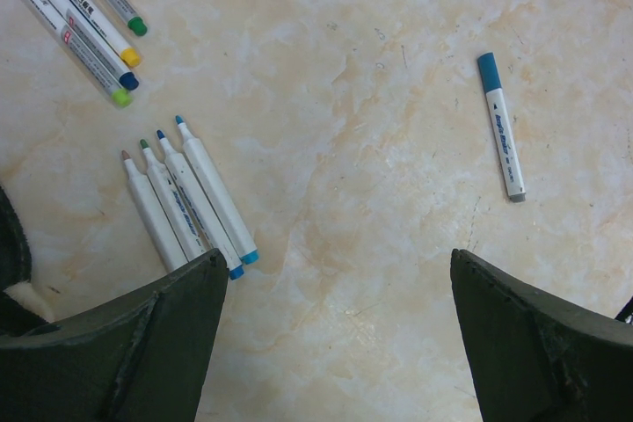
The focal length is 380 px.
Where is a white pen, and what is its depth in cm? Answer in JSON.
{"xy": [141, 191], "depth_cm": 24.6}
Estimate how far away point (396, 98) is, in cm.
29.5
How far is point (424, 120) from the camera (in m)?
0.298
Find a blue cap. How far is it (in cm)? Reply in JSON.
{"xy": [486, 61], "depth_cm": 30.3}
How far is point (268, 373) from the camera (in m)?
0.263
